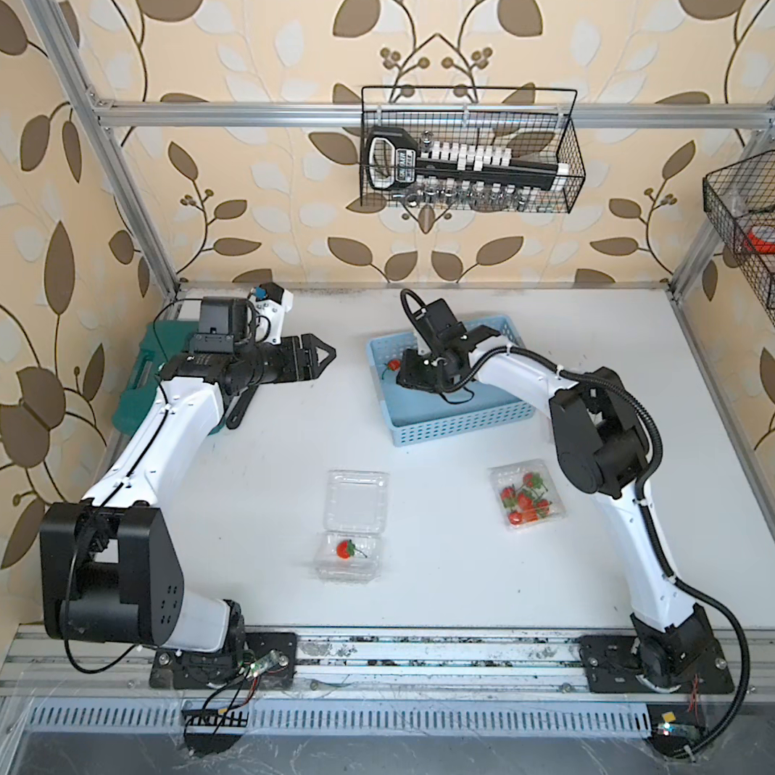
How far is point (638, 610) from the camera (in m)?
0.670
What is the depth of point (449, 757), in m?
0.690
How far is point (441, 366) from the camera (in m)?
0.803
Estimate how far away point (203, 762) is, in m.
0.686
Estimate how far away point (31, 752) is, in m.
0.700
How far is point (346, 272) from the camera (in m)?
1.245
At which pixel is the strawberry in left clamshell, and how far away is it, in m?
(346, 549), 0.841 m
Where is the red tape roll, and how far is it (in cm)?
(752, 243), 83.7 cm
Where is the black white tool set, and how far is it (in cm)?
(396, 160), 86.0 cm
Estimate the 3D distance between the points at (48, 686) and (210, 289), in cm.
78.2
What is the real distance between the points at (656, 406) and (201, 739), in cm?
92.1
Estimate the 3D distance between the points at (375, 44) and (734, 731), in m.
1.110
